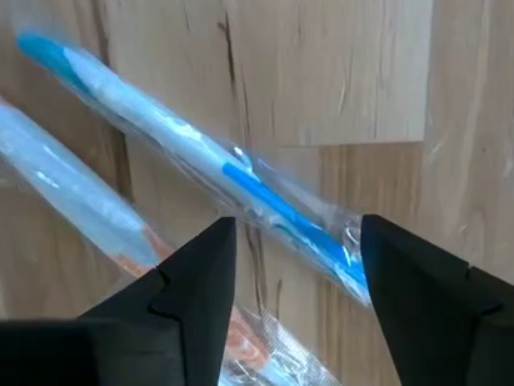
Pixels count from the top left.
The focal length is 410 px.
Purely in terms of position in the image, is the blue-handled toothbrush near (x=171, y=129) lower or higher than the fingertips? The blue-handled toothbrush near (x=171, y=129) is higher in the image.
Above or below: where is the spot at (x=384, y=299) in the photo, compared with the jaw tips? The spot at (x=384, y=299) appears below the jaw tips in the photo.
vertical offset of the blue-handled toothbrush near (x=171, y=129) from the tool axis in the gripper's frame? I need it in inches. It's 0.9 inches up in the gripper's frame.
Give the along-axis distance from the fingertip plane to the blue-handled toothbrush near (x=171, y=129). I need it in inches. 0.6 inches from the fingertips.
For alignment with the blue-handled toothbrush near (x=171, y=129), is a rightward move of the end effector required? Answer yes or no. No.
